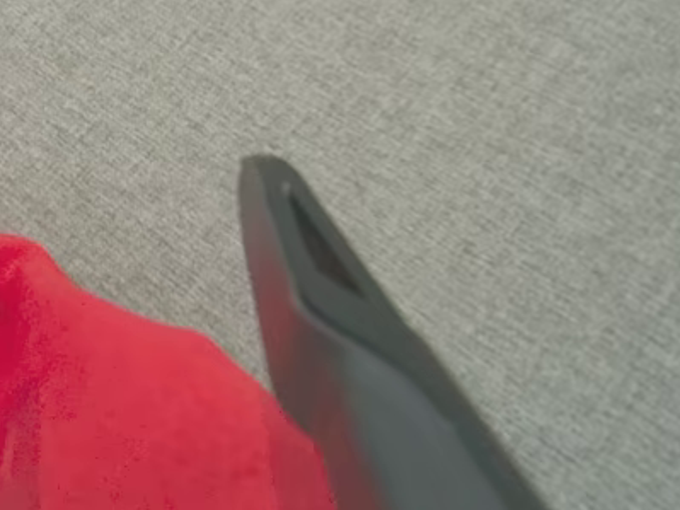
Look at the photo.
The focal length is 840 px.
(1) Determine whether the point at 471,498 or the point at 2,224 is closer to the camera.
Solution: the point at 471,498
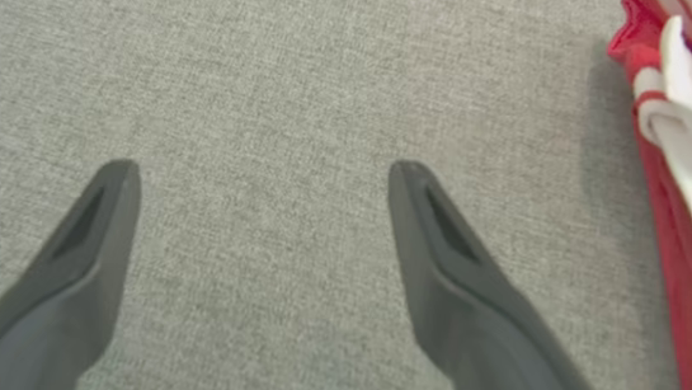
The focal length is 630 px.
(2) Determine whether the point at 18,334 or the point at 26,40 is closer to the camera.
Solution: the point at 18,334
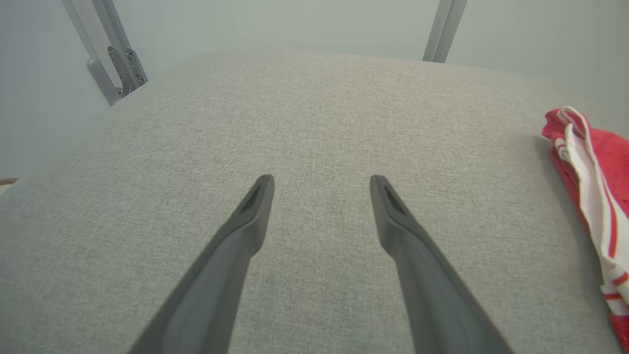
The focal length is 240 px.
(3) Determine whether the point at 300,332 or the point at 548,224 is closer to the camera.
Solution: the point at 300,332
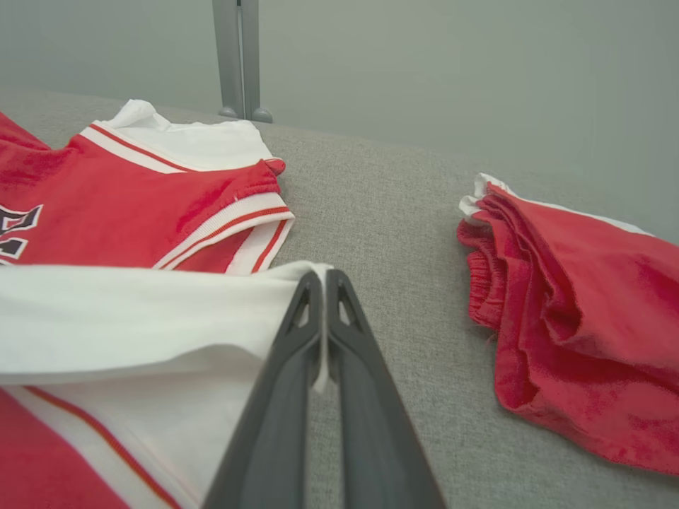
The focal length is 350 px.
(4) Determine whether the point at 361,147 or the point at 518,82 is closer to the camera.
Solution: the point at 361,147
